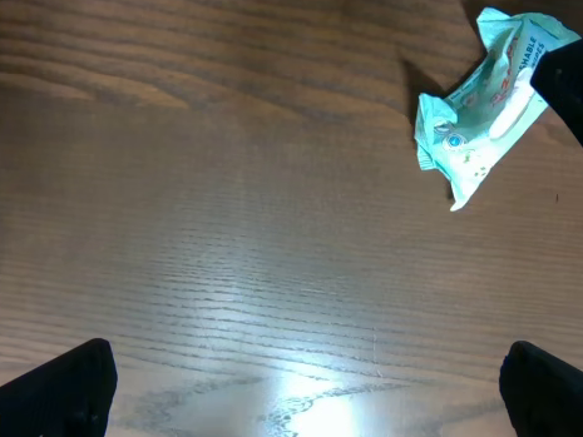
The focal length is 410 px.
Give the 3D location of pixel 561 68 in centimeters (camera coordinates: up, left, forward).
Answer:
(6.5, -11.6, 17.0)

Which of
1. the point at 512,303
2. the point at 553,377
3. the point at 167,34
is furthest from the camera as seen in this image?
the point at 512,303

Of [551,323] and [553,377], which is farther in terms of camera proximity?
[551,323]

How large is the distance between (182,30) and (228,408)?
0.261 metres

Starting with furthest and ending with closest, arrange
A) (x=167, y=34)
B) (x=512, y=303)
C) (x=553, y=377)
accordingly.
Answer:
1. (x=512, y=303)
2. (x=167, y=34)
3. (x=553, y=377)

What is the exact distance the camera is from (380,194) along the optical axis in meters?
0.275

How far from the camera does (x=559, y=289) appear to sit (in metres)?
0.286

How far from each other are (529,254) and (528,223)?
2.3 centimetres

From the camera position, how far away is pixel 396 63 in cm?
26.4

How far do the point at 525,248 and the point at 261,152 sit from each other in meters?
0.197

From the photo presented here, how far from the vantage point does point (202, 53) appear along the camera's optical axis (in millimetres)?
262

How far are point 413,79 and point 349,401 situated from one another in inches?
9.08

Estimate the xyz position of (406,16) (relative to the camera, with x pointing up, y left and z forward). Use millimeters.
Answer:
(131, -75, 261)

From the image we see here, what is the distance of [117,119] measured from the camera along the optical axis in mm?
267

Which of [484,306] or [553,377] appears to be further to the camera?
[484,306]

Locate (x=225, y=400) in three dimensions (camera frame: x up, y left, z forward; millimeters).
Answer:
(-131, 48, 294)

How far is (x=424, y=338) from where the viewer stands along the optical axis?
0.949ft

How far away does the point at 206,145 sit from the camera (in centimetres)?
27.0

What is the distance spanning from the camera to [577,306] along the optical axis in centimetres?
28.7

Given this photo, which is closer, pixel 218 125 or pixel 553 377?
pixel 553 377

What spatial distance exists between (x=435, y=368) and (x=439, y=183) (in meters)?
0.135

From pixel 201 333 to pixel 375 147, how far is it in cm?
17.6

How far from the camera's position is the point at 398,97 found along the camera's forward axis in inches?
10.52
